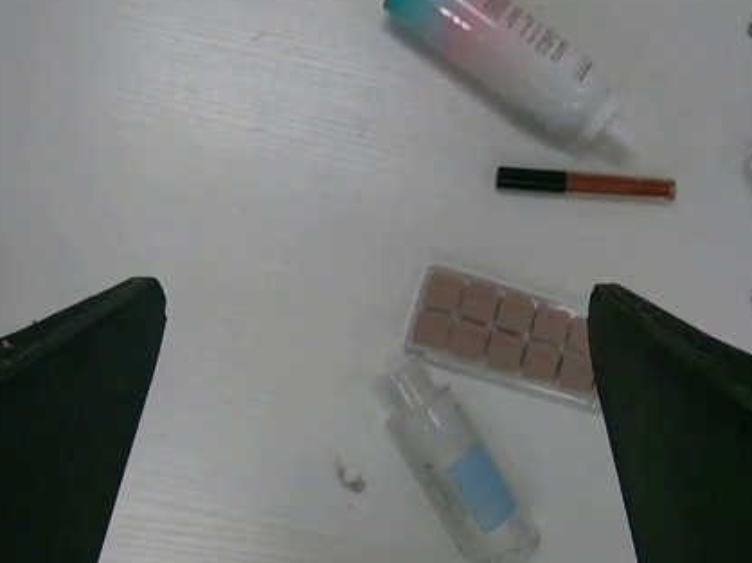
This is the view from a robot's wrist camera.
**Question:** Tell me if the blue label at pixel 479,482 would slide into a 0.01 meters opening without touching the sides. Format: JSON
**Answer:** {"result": false}

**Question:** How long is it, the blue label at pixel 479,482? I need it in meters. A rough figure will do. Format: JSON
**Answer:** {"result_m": 0.04}

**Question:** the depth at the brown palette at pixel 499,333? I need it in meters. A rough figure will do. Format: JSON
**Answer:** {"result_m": 0.38}

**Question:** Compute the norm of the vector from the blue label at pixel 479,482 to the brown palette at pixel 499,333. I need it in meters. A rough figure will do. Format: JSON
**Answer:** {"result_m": 0.08}

